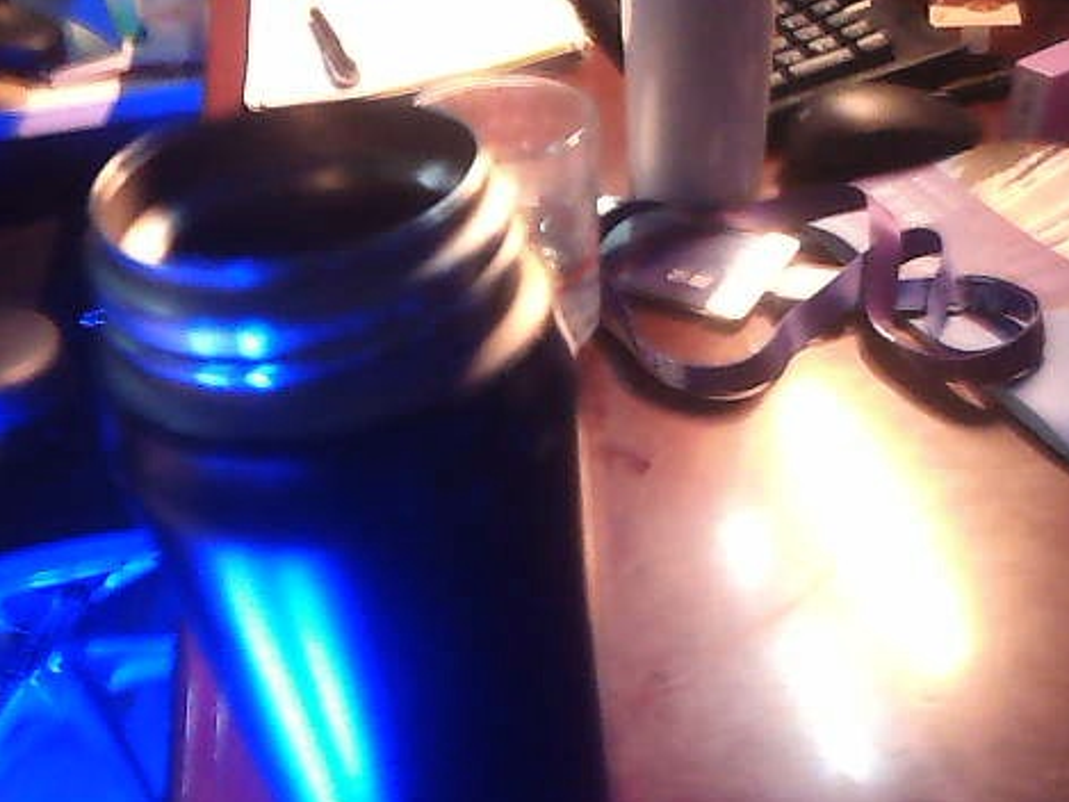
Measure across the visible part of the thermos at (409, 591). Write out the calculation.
Real span ≈ 5.6 cm
Opposite edges: (189, 619), (582, 570)
Span in the image = √((582 - 189)² + (619 - 570)²) = 396 px
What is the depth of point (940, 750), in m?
0.286
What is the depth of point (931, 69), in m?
0.548
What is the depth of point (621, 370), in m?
0.424
